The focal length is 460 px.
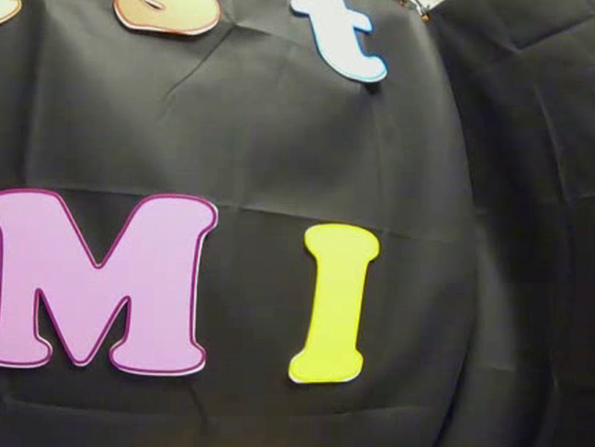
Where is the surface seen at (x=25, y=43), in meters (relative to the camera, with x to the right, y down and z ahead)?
(-0.426, -0.385, 0.627)

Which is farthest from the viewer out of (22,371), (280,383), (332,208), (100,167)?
(332,208)

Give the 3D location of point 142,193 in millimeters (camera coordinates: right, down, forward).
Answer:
(-242, -55, 671)

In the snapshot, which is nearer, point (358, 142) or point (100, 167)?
point (100, 167)

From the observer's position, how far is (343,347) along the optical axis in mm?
811

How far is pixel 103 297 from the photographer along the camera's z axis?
60.6 cm

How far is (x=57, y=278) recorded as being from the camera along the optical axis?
577 mm

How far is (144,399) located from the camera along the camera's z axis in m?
0.624

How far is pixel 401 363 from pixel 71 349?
65.5 cm

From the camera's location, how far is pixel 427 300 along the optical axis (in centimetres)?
94.0

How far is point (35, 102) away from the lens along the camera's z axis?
2.016 feet

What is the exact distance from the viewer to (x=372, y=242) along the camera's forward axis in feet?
2.881

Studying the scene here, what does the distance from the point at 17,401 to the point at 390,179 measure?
33.63 inches

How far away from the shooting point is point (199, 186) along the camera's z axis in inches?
28.36

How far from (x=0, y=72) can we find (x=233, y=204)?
1.553ft

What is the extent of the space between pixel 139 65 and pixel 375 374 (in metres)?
0.782

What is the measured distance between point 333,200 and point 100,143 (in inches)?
17.21

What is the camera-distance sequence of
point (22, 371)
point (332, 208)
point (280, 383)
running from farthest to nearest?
point (332, 208) > point (280, 383) > point (22, 371)

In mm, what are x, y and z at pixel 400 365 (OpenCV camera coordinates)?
(240, 307, 882)

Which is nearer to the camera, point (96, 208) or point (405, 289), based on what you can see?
point (96, 208)

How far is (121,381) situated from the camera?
0.610m

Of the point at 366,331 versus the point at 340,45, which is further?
the point at 340,45

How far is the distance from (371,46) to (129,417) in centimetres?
105.2
